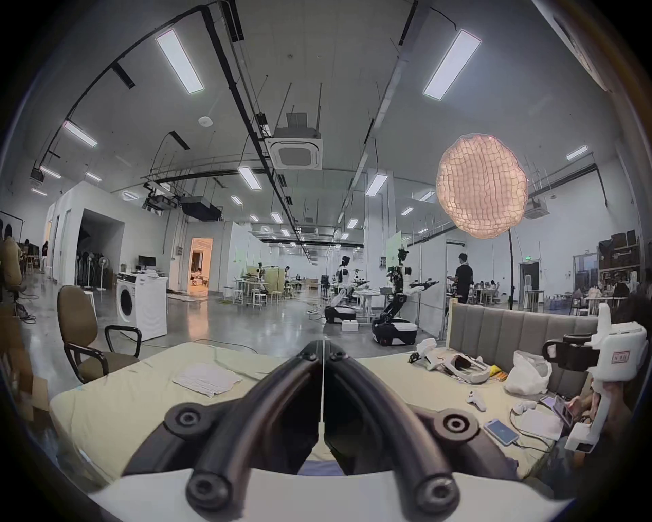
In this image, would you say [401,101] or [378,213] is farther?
[378,213]

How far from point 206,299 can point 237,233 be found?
2.813 metres

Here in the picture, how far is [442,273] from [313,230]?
635.7 centimetres

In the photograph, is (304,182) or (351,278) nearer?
(351,278)

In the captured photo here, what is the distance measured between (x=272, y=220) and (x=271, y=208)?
0.601 metres

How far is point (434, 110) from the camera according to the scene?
323.2cm

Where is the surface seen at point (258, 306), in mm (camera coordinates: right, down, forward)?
(-2065, 1365, 5555)

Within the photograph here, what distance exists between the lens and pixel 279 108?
12.581 ft

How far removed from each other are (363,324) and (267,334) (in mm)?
2042

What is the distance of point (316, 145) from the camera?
2.984 meters

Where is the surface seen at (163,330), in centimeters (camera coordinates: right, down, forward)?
(-225.2, 94.4, 191.2)

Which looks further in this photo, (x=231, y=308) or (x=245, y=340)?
(x=231, y=308)

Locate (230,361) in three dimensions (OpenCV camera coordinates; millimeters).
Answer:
(-555, 574, 929)

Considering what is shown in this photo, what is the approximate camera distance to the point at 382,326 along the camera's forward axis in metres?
2.733

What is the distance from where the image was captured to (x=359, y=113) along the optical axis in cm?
395.9

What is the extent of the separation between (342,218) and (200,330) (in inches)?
273.87

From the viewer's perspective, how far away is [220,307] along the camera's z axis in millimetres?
4756

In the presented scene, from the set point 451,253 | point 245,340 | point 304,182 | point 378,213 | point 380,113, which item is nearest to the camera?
point 245,340

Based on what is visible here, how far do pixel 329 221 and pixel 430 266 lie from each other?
5984mm

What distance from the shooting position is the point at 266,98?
3427 mm

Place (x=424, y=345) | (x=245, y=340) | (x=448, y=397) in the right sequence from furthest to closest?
(x=245, y=340) > (x=424, y=345) > (x=448, y=397)

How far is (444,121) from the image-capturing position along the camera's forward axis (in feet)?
11.400

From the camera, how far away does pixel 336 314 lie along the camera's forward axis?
4.110 m
